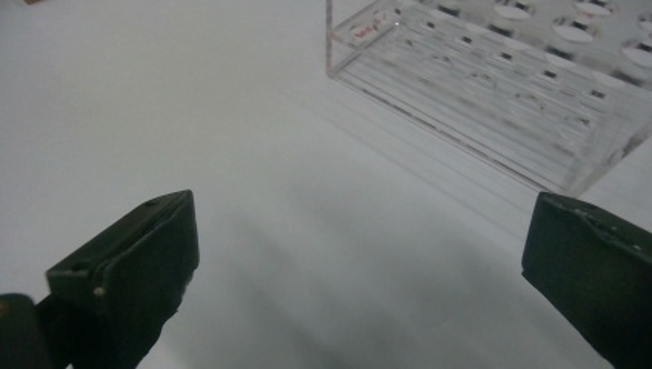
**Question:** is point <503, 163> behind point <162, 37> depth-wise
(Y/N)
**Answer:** N

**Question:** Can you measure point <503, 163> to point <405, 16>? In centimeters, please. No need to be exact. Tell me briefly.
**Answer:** About 15cm, straight-line.

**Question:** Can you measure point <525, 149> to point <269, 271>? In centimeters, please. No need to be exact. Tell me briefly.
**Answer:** The distance is about 15cm.

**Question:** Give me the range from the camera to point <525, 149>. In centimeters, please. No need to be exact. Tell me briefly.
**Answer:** Looks like 18cm.

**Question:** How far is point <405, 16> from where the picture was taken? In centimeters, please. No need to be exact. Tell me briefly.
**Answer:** Estimated at 26cm.

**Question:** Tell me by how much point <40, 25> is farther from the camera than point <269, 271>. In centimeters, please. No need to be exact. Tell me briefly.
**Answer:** Around 11cm, I think.

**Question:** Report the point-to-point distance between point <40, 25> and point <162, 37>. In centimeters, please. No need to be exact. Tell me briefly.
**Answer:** About 10cm.

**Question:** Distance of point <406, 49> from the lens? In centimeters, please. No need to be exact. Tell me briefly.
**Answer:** I'd say 23cm.

